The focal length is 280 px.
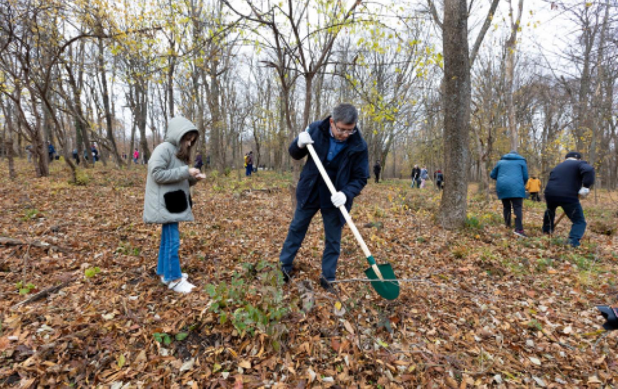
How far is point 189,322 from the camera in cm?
252

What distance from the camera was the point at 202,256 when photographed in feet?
12.8

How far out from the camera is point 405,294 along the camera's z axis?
317 cm

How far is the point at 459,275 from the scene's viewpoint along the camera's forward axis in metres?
3.80

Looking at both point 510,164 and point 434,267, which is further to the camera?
point 510,164

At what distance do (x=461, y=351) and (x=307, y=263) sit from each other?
1990 mm

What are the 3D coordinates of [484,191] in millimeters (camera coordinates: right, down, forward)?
(7898, -143, 12531)

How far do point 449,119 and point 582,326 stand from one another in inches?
142

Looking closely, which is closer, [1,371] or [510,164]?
[1,371]

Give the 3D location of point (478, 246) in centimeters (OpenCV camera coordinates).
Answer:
(290, 89, 478)

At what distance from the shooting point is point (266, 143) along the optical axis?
3053 centimetres

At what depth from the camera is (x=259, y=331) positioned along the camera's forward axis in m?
2.41

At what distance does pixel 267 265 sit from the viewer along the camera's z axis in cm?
328

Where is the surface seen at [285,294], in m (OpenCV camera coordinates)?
(-0.25, 1.10, 3.05)

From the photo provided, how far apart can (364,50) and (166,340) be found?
5.61 m

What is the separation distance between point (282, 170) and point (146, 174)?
12.2 metres

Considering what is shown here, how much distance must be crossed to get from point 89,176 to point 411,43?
1036cm

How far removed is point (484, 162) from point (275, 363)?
11.7 m

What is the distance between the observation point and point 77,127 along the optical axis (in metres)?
16.2

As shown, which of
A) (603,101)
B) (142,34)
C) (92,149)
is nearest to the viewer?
(142,34)

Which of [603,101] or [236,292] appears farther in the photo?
[603,101]

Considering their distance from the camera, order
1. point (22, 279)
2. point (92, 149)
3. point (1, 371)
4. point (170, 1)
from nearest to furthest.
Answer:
point (1, 371)
point (22, 279)
point (170, 1)
point (92, 149)

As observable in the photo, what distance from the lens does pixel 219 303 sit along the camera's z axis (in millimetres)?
2637
